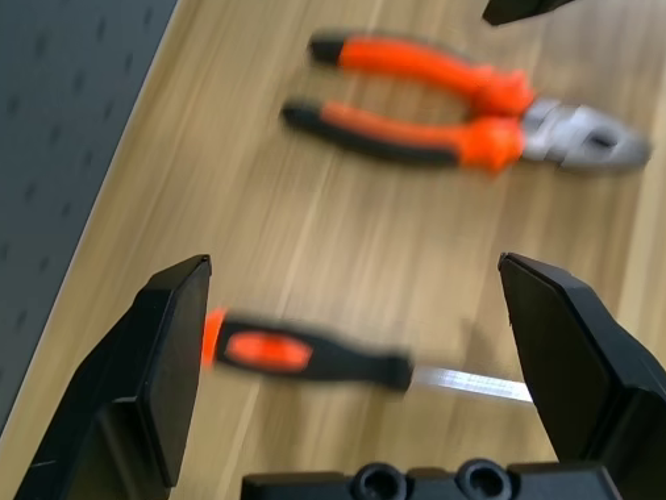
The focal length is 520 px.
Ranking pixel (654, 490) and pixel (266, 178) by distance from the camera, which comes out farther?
pixel (266, 178)
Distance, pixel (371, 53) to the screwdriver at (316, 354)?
about 5.5in
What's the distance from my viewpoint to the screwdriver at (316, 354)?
about 8.3in
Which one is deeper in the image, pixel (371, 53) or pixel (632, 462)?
pixel (371, 53)
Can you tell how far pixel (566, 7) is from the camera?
about 9.7in
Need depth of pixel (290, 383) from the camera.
about 8.8in
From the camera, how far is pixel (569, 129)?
about 8.8in
